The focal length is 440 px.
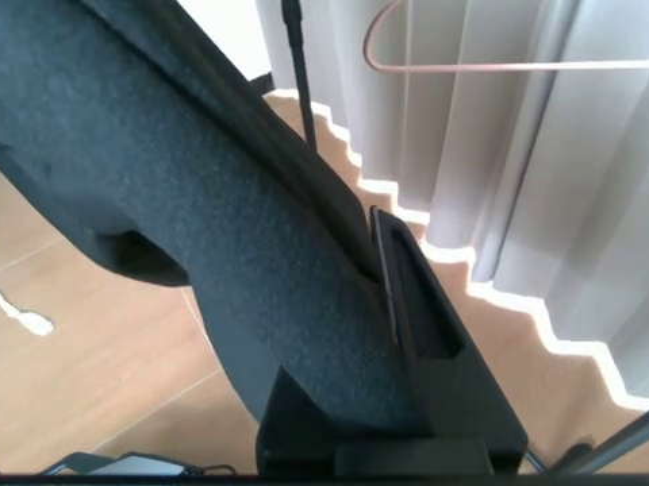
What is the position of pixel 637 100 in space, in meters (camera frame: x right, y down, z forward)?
(0.486, -0.221, 0.660)

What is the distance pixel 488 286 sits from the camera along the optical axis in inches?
46.51

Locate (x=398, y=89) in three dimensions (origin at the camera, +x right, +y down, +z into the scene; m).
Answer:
(0.191, -0.395, 1.118)

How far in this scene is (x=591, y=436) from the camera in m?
0.931

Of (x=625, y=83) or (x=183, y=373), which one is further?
(x=183, y=373)

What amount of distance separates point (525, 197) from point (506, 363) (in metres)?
0.404

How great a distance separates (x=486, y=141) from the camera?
3.225 ft

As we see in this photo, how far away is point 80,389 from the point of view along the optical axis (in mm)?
1177

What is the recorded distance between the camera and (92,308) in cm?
133.0

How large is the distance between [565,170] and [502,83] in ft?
0.707

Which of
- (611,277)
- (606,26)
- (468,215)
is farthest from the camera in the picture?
(468,215)

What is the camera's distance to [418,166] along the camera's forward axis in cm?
124.7

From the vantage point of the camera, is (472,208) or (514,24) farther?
(472,208)

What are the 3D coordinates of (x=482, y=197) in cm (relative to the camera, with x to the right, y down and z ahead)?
(41.2, -11.8, 112.7)

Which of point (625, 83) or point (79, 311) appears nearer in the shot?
point (625, 83)

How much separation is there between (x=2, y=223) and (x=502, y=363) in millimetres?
1779

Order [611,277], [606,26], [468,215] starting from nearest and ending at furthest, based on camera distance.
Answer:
1. [606,26]
2. [611,277]
3. [468,215]

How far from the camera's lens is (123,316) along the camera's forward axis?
1.298 metres

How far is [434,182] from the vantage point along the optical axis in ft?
4.068

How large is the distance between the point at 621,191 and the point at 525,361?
0.471 metres

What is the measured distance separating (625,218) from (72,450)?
1.350 m

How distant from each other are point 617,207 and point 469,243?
468mm

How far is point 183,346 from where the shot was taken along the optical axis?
121.7 cm
